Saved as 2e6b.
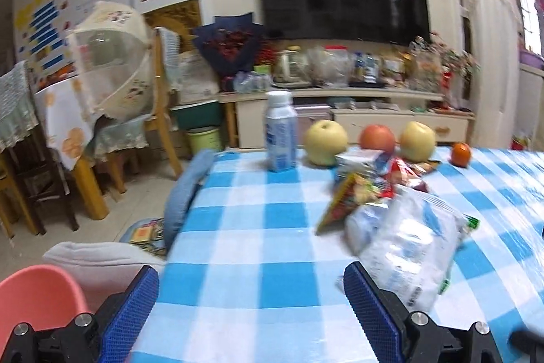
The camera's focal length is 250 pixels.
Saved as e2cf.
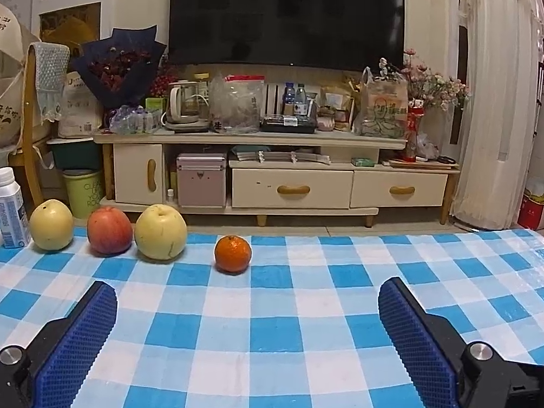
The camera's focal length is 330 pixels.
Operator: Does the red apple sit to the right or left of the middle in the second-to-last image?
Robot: right
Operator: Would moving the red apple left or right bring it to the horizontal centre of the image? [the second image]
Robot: right
